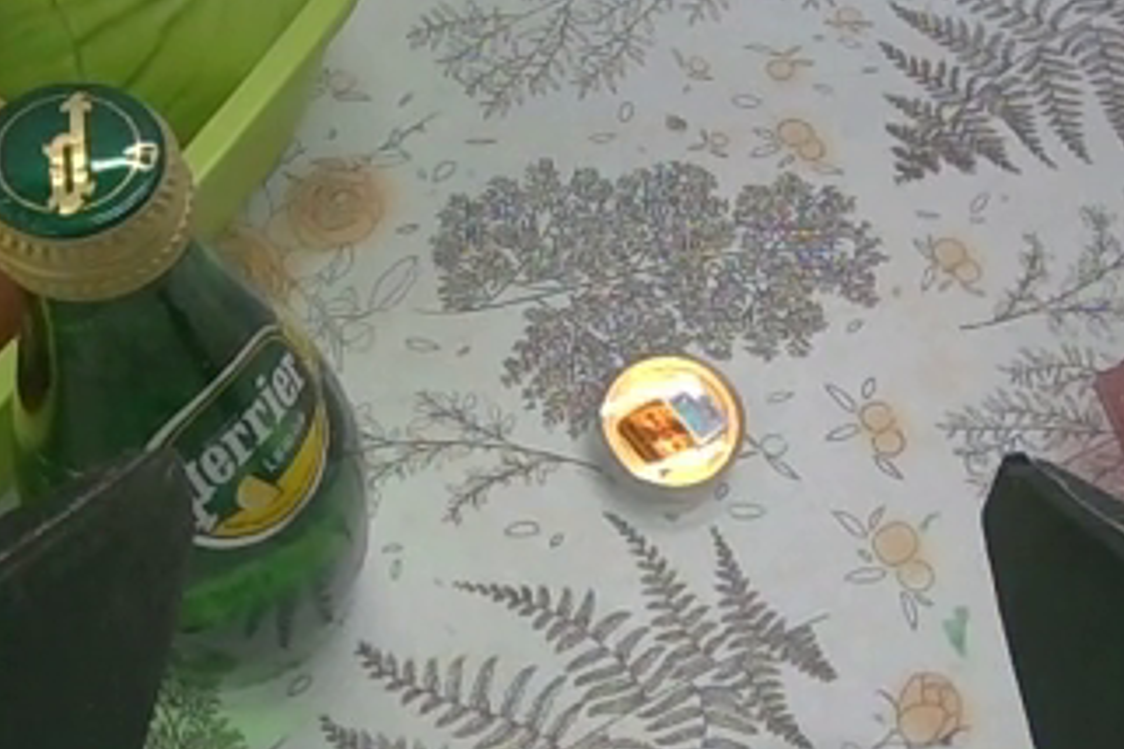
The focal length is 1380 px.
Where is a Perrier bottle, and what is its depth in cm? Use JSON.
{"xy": [145, 348], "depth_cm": 20.7}
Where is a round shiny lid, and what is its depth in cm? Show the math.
Pixel: (82, 190)
Opposite edges: (80, 85), (80, 295)
Apparent span = 295 − 85 = 210 px
Physical span ≈ 2.8 cm
Depth = focal length × physical span / apparent span = 1380 × 2.8 / 210 = 18.4 cm
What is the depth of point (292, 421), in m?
0.24
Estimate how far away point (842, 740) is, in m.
0.34
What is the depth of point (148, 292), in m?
0.20
